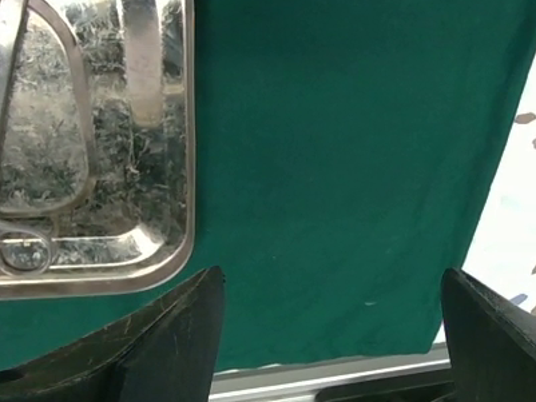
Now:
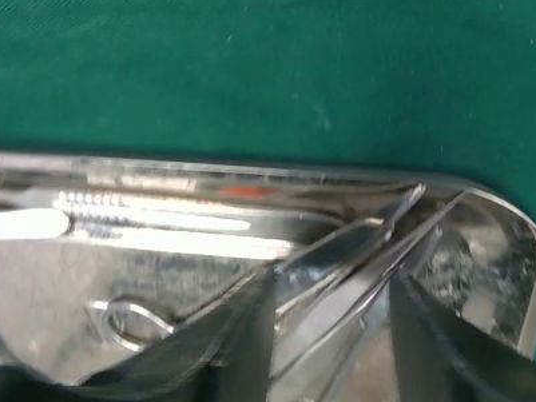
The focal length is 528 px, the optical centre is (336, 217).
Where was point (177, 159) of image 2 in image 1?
out of view
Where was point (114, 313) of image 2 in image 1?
out of view
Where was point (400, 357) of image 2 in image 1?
on the gripper
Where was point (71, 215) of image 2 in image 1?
out of view
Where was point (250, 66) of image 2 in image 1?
out of view
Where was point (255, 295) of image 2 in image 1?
on the gripper
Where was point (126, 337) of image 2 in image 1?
out of view
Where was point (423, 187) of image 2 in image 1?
out of view
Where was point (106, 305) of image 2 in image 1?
out of view
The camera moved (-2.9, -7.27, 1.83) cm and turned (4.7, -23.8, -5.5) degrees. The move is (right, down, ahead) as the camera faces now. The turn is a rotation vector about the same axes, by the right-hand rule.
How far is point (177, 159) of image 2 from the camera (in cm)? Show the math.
In image 1: out of view, so can't triangulate
Estimated depth ≈ 14.7 cm
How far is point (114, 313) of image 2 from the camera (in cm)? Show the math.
In image 1: out of view, so can't triangulate
Estimated depth ≈ 19.8 cm
